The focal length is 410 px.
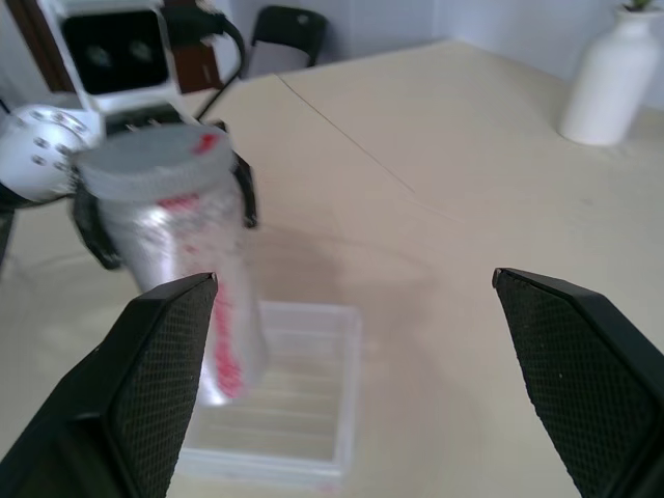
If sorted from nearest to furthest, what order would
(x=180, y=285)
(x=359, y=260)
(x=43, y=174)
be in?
1. (x=180, y=285)
2. (x=43, y=174)
3. (x=359, y=260)

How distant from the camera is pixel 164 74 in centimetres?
20.1

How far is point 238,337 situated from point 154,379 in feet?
0.346

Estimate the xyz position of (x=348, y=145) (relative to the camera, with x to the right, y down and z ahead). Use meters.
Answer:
(0.032, -0.133, 0.529)

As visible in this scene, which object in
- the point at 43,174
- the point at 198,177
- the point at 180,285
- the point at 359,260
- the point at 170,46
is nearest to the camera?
the point at 180,285

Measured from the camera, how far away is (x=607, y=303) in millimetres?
73

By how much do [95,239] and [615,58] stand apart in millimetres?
565

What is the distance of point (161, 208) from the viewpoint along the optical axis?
135 millimetres

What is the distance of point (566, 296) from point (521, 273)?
19mm

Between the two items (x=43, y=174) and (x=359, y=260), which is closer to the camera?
(x=43, y=174)

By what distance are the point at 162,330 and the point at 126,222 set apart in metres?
0.079

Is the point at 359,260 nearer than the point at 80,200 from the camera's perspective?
No

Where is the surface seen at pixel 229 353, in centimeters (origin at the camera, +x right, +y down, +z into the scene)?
(-3.9, 4.4, 16.9)

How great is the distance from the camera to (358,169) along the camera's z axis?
19.01 inches

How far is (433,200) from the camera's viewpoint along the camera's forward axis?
0.430 metres

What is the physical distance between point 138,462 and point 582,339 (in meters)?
0.075

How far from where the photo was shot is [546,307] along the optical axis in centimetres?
8.0

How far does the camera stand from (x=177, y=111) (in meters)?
0.211

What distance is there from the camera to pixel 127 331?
67mm

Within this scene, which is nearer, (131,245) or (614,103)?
(131,245)

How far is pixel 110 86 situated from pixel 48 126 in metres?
0.087

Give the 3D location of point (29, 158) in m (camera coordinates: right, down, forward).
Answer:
(-0.184, -0.057, 0.254)

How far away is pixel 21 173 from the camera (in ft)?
0.848
